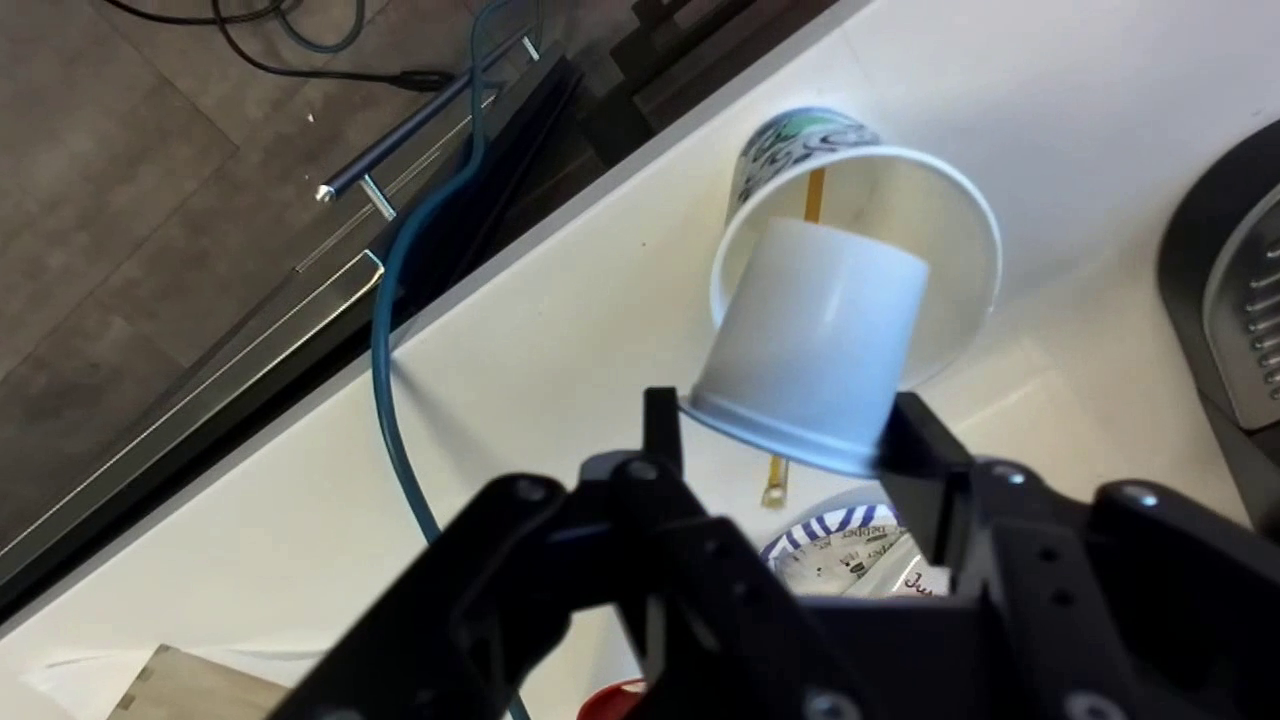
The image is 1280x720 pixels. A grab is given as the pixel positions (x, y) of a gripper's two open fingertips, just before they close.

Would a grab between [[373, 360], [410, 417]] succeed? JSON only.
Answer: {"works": false, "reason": "finger_hits_object"}

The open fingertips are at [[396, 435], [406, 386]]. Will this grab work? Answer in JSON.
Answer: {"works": false, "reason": "slips"}

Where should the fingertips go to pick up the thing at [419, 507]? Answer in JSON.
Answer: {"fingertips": [[353, 413], [457, 423]]}

